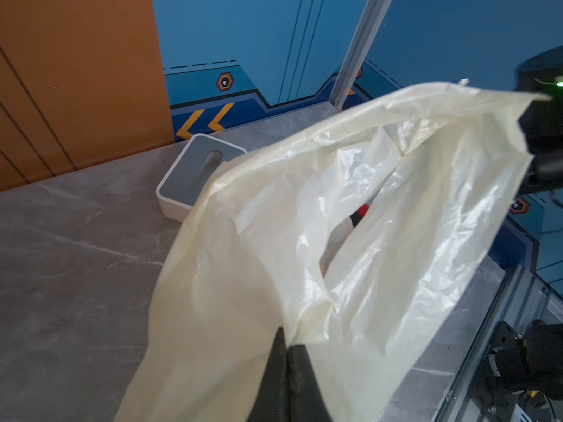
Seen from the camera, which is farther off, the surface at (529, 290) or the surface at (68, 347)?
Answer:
surface at (529, 290)
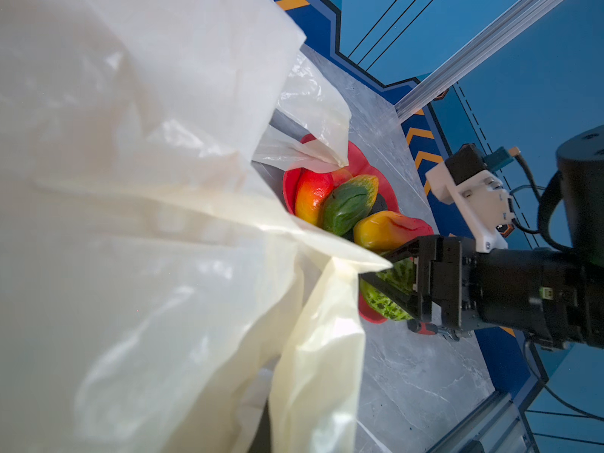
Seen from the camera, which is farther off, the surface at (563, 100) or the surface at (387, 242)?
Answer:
surface at (563, 100)
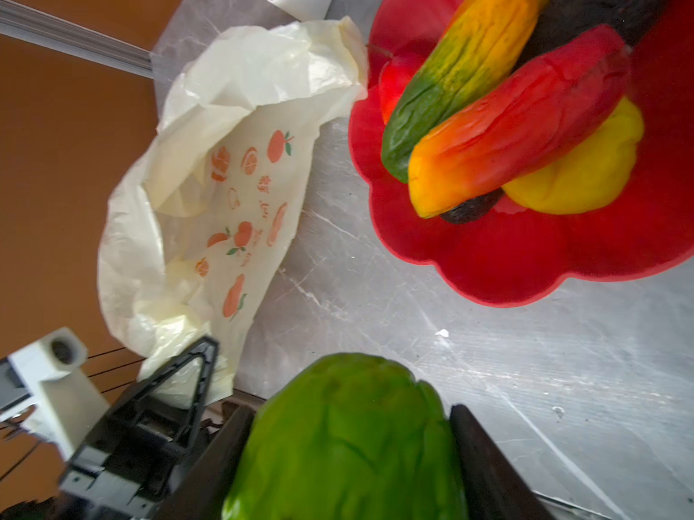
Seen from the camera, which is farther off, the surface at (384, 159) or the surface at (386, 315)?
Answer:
surface at (386, 315)
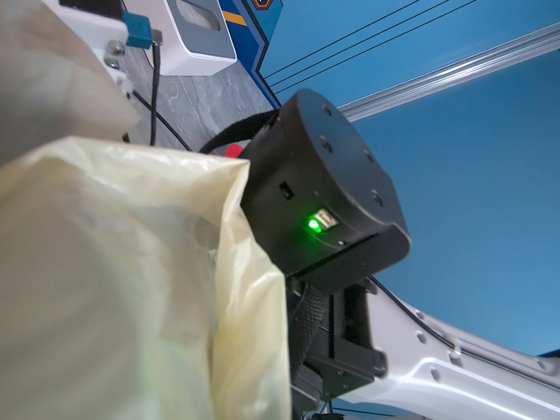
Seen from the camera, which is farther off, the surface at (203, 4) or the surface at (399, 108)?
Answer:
surface at (399, 108)
